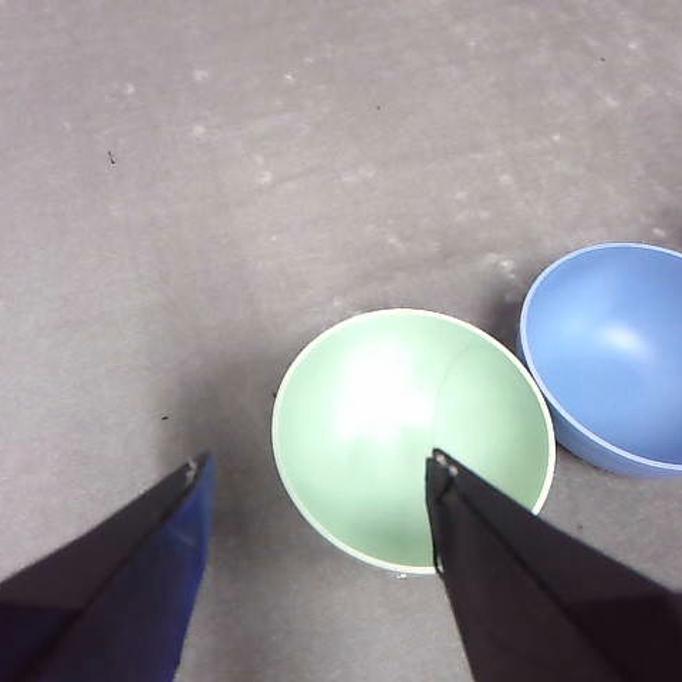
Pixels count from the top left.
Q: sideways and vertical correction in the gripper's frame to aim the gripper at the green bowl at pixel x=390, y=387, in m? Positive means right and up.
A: 0.04, -0.10
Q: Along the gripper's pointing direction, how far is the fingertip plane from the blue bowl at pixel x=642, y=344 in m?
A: 0.29
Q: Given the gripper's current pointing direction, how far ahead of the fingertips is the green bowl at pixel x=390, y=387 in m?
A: 0.26
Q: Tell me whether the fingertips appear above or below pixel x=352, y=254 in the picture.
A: below
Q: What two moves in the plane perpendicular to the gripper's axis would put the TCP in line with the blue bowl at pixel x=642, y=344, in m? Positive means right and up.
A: 0.22, -0.08
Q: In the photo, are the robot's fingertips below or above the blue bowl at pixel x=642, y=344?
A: below
